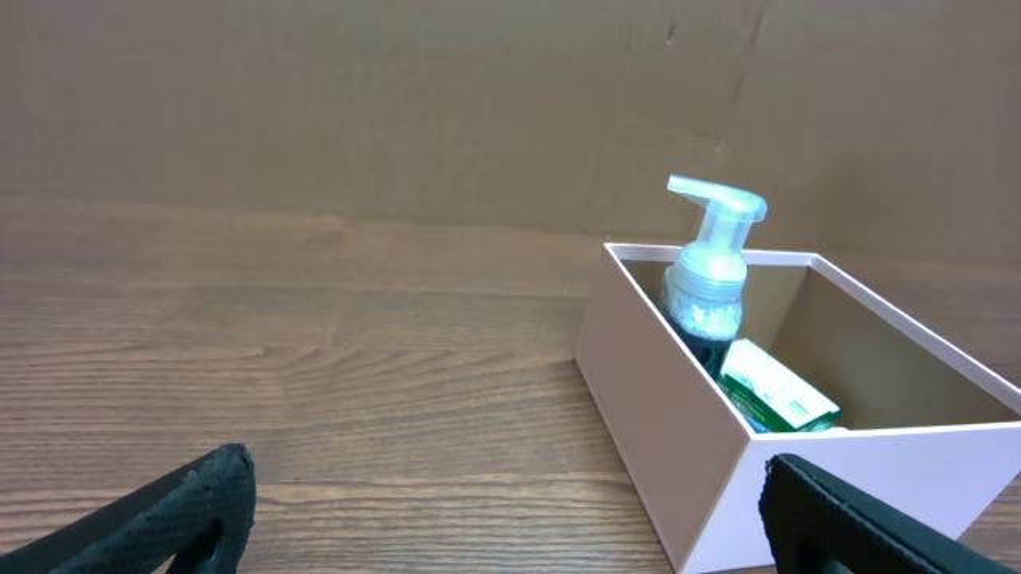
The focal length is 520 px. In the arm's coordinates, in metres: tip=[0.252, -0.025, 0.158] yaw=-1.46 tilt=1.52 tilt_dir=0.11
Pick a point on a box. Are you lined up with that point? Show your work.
Box: at (927, 453)
Spot straight below the gripper: below the picture
Gap right in the picture: about 0.210 m
Gap up in the picture: about 0.108 m
Picture right, in the arm's axes = (cos(yaw), sin(yaw)) = (cos(-1.46), sin(-1.46)) = (0.111, -0.994)
Picture up, in the arm's axes = (-sin(yaw), cos(yaw)) = (0.994, 0.111)
Move = gap right * picture right + gap up * picture up = 0.210 * (0.111, -0.994) + 0.108 * (0.994, 0.111) = (0.131, -0.197) m
Goal = tip + move = (0.252, -0.025) + (0.131, -0.197) = (0.383, -0.222) m
Length of the move = sqrt(0.131^2 + (-0.197)^2) = 0.237 m
Lined up (within 0.02 m)? 0.237 >= 0.02, so no
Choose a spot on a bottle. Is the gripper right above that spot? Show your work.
Bottle: at (707, 273)
Spot straight below the gripper: below the picture
Gap right in the picture: about 0.120 m
Gap up in the picture: about 0.198 m
Picture right, in the arm's axes = (cos(yaw), sin(yaw)) = (cos(-1.46), sin(-1.46)) = (0.111, -0.994)
Picture up, in the arm's axes = (-sin(yaw), cos(yaw)) = (0.994, 0.111)
Move = gap right * picture right + gap up * picture up = 0.120 * (0.111, -0.994) + 0.198 * (0.994, 0.111) = (0.210, -0.097) m
Goal = tip + move = (0.252, -0.025) + (0.210, -0.097) = (0.462, -0.122) m
Length of the move = sqrt(0.210^2 + (-0.097)^2) = 0.231 m
Lined up (within 0.02 m)? 0.231 >= 0.02, so no
